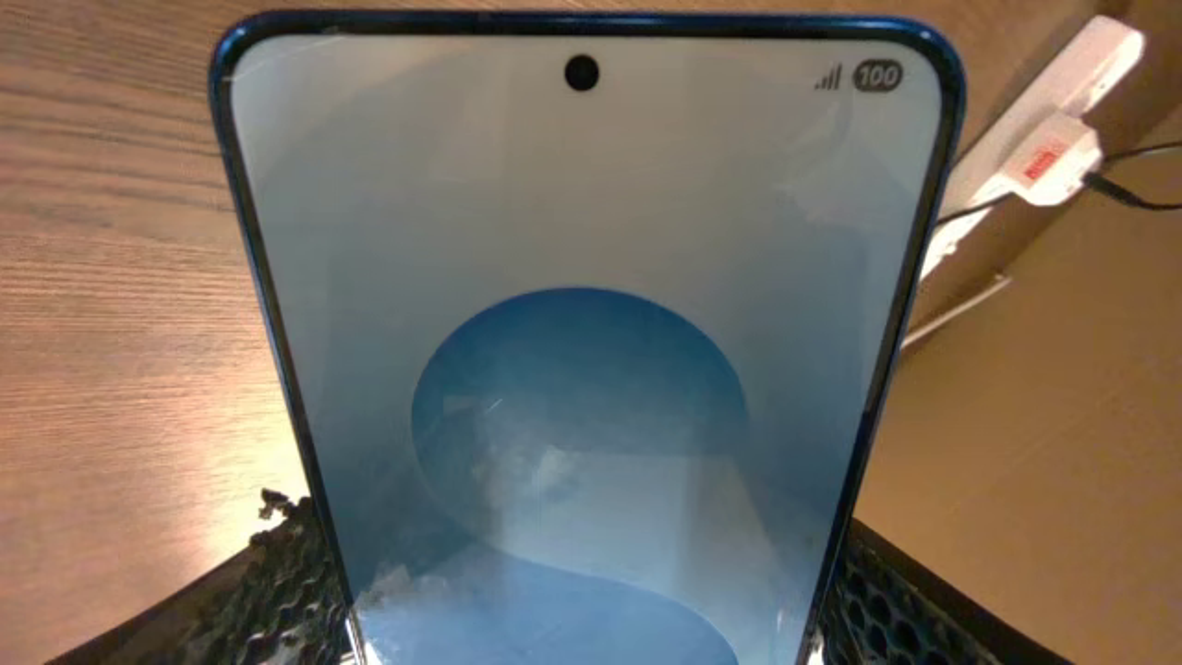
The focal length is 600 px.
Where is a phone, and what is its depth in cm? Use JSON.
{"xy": [588, 209], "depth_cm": 6.2}
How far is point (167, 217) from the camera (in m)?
0.159
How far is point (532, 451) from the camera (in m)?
0.076
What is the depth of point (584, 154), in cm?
6.0
